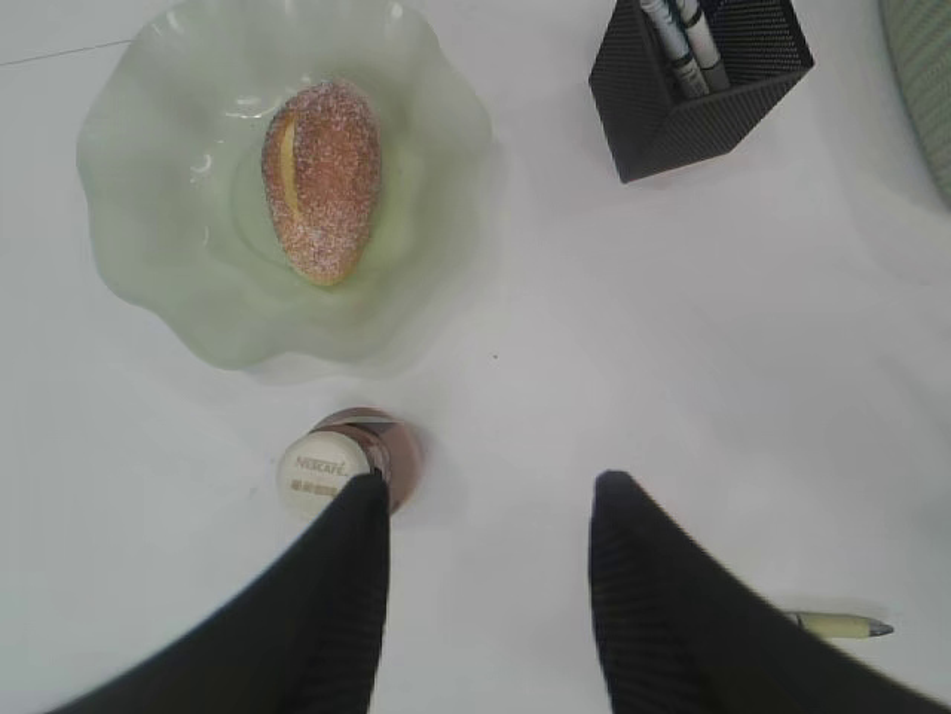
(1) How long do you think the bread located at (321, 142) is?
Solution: 11.0 cm.
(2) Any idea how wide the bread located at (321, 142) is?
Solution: 6.0 cm.
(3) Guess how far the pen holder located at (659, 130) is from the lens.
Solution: 37.1 cm.
